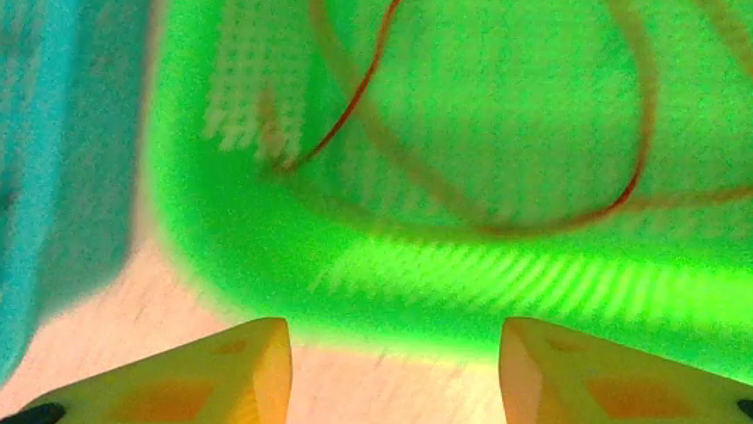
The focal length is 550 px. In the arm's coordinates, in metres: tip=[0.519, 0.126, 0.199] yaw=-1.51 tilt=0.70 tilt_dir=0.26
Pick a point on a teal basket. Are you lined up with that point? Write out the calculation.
Teal basket: pixel (6, 80)
Spot straight below the gripper: (440, 306)
Gap right in the image: about -0.271 m
Gap up in the image: about 0.127 m
Image right, in the arm's axes = (cos(yaw), sin(yaw)) = (cos(-1.51), sin(-1.51)) = (0.061, -0.998)
Image up, in the arm's axes = (-sin(yaw), cos(yaw)) = (0.998, 0.061)
Move = gap right * image right + gap up * image up = -0.271 * (0.061, -0.998) + 0.127 * (0.998, 0.061) = (0.110, 0.278) m
New position = tip + move = (0.519, 0.126) + (0.110, 0.278) = (0.629, 0.404) m
Distance to move = sqrt(0.110^2 + 0.278^2) = 0.299 m
Lined up (within 0.02 m)? 0.299 >= 0.02, so no
